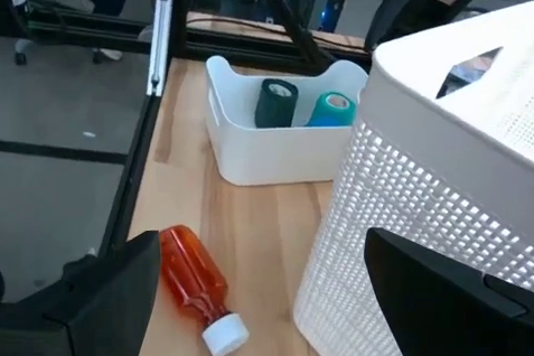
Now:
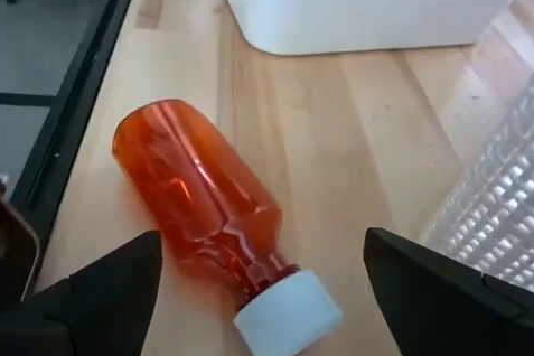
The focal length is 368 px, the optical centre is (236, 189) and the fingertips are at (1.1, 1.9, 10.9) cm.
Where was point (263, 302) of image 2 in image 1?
[215, 326]
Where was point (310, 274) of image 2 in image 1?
[237, 315]
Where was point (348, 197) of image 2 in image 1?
[264, 279]
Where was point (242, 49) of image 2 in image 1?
[217, 179]
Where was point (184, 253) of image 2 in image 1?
[181, 304]
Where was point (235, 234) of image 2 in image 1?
[205, 296]
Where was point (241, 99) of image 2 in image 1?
[214, 215]
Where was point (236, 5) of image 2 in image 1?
[216, 151]
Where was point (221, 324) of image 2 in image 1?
[195, 338]
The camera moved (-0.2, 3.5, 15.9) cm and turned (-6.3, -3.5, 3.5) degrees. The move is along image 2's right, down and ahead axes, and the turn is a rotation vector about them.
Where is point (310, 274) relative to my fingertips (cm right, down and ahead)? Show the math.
In image 1: (237, 315)
Lens distortion: small
Without the rotation = (237, 315) rotated by (6.3, 3.5, -3.5) degrees = (265, 271)
Disparity in x = 265 − 310 = -45 px
Pixels from centre = 265 − 236 = 29 px
Depth = (focal length × move right − pixels from centre × move ahead) / disparity = (368 × (-0.2) − 29 × 15.9) / (-45) = (-73.6 − 461.1) / (-45) = -534.7 / (-45) = 11.9 cm
Right of the camera = (x − centre x) × depth / focal length = (310 − 236) × 11.9 / 368 = 2.4 cm
Down from the camera = (y − centre y) × depth / focal length = (274 − 189) × 11.9 / 368 = 2.7 cm
Offset = (right, down, depth) − fingertips = (2.4, 2.7, 11.9) − (1.1, 1.9, 10.9) = (1.3, 0.8, 1.0) cm
Between the fingers? maybe
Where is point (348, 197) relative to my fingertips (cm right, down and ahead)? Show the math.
In image 1: (264, 279)
Lens distortion: small
Without the rotation = (264, 279) rotated by (6.3, 3.5, -3.5) degrees = (290, 235)
Disparity in x = 290 − 348 = -58 px
Pixels from centre = 290 − 236 = 54 px
Depth = (focal length × move right − pixels from centre × move ahead) / disparity = (368 × (-0.2) − 54 × 15.9) / (-58) = (-73.6 − 858.6) / (-58) = -932.2 / (-58) = 16.1 cm
Right of the camera = (x − centre x) × depth / focal length = (348 − 236) × 16.1 / 368 = 4.9 cm
Down from the camera = (y − centre y) × depth / focal length = (197 − 189) × 16.1 / 368 = 0.4 cm
Offset = (right, down, depth) − fingertips = (4.9, 0.4, 16.1) − (1.1, 1.9, 10.9) = (3.8, -1.5, 5.2) cm
Between the fingers? no
